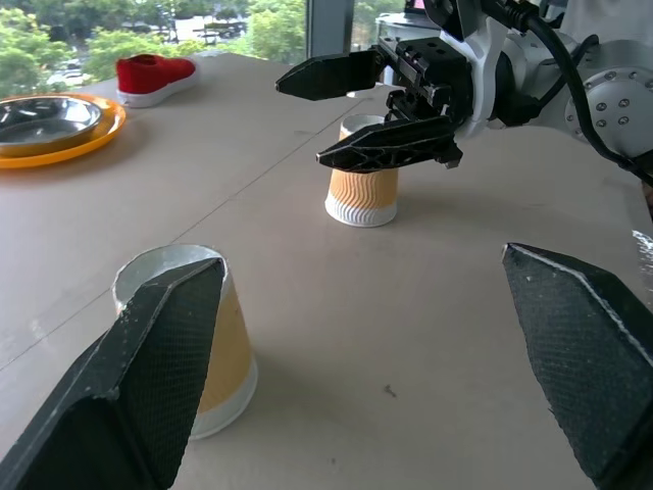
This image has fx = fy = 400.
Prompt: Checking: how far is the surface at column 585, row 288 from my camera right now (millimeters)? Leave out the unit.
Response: 71

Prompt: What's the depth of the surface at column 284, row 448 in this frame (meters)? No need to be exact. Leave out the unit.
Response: 0.22

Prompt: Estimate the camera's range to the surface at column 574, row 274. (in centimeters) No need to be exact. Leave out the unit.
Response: 7

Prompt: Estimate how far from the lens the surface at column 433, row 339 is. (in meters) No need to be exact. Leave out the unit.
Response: 0.28

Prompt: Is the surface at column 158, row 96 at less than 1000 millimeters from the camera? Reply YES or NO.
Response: YES

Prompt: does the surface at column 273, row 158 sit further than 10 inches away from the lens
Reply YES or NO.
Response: YES

